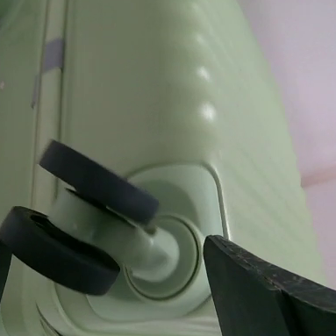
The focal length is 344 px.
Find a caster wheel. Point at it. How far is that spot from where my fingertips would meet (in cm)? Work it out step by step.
Where the fingertips would meet: pixel (105, 241), depth ≈ 14.9 cm
Caster wheel: pixel (66, 250), depth ≈ 12.0 cm
Forward = object depth − fingertip depth = 12.0 − 14.9 = -2.9 cm
Right of the fingertips ≈ -1.3 cm
Down from the fingertips ≈ 0.0 cm
Straight-line distance = √(forward² + right² + down²) = √((-2.9)² + (-1.3)² + 0.0²) = 3.2 cm
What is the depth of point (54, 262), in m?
0.12
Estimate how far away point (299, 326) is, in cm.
7.1
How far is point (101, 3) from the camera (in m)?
0.26
